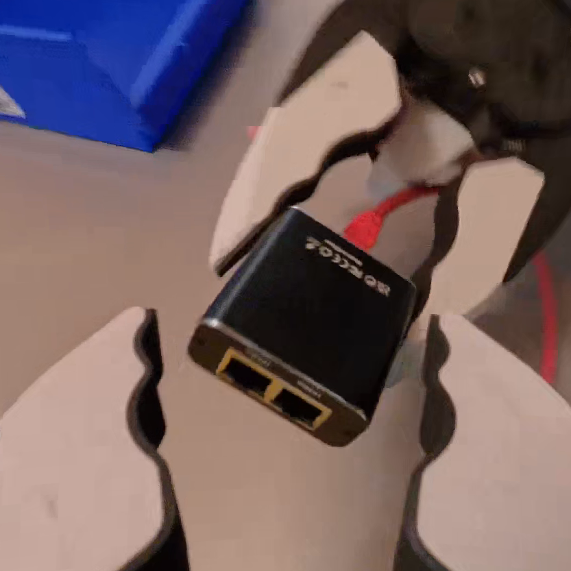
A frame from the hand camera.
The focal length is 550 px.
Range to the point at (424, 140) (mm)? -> It's 220mm away.
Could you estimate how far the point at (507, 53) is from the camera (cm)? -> Roughly 19.8cm.
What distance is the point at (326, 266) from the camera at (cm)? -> About 16.7cm.
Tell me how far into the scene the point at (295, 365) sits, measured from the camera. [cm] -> 14.2cm from the camera.
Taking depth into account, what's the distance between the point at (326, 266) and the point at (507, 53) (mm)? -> It comes to 101mm.
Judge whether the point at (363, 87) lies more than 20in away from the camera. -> No.
